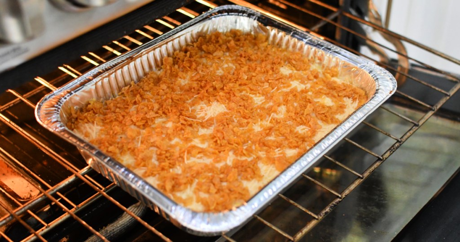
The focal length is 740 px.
Depth of the disposable foil baking pan at x=154, y=58 from the viewer in centimeters?
Answer:
I'd say 83.4 centimeters.
I want to know how far the point at x=311, y=73 is from the camera. Report lengths in centimeters.
Answer:
Depth: 83.6 centimeters.
Estimate the distance from the camera to the point at x=271, y=87. Report lengths in centimeters.
Answer:
Estimated at 81.8 centimeters.
How far back from the lens is the point at x=188, y=82 in centimeters?
Answer:
It's about 82.1 centimeters away.
distance the disposable foil baking pan at x=154, y=58 and the point at x=311, y=73
Report lengths in centimeters.
Answer:
Just about 18.0 centimeters.
Range to the point at x=182, y=156 in centimeters?
Answer:
Maybe 73.3 centimeters.
